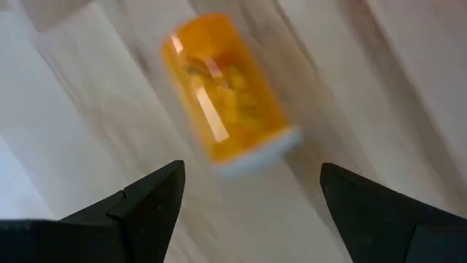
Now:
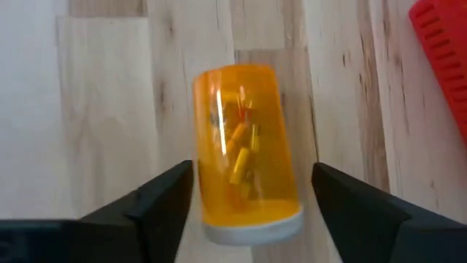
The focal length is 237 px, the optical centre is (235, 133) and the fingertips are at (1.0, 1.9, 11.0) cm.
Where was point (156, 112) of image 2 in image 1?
[144, 74]
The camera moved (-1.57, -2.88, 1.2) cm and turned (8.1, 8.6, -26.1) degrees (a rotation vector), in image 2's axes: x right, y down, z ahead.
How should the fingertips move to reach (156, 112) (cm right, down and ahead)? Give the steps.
Match in image 1: (144, 74)
Lens distortion: small
Corrected for the turn = (144, 74) rotated by (-8.1, -8.6, 26.1) degrees = (136, 63)
Disparity in y = 63 - 112 = -49 px
Pixels from centre = 63 - 133 = -70 px
Depth = (focal length * move down - pixels from centre * move ahead) / disparity = (237 * (-2.88) - (-70) * 1.2) / (-49) = (-682.56 - (-84)) / (-49) = -598.56 / (-49) = 12.2 cm
Right of the camera = (x - centre x) * depth / focal length = (156 - 235) * 12.2 / 237 = -4.1 cm
Down from the camera = (y - centre y) * depth / focal length = (112 - 133) * 12.2 / 237 = -1.1 cm
Offset = (right, down, depth) - fingertips = (-4.1, -1.1, 12.2) - (1.0, 1.9, 11.0) = (-5.1, -3.0, 1.2) cm
Between the fingers? no
